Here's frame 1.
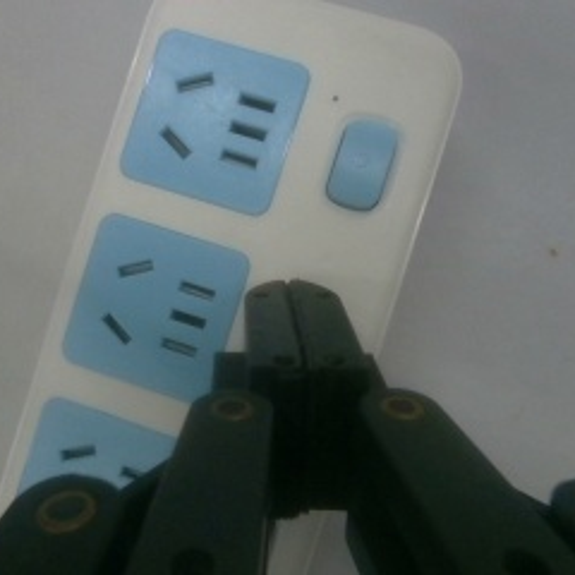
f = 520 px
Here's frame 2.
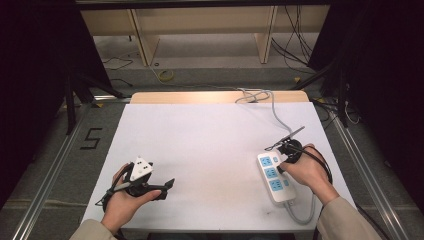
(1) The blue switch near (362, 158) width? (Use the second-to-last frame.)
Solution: It's about 1.1 centimetres across.
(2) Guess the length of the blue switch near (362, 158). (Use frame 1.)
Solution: I'd say 1.8 centimetres.
